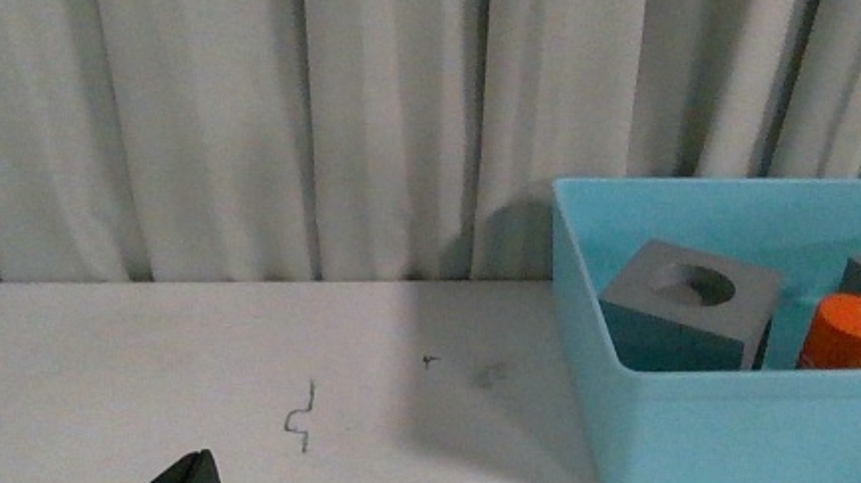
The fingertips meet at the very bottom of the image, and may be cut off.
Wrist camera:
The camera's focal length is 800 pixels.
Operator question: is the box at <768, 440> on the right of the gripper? yes
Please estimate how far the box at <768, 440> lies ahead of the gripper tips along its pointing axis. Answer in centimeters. 23.7 cm
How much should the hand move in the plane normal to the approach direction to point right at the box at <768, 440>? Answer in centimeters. right 15.4 cm, then down 19.9 cm
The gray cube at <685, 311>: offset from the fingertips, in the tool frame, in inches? right 4.9 in, then down 6.6 in, then forward 12.4 in
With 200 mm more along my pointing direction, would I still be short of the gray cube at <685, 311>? yes
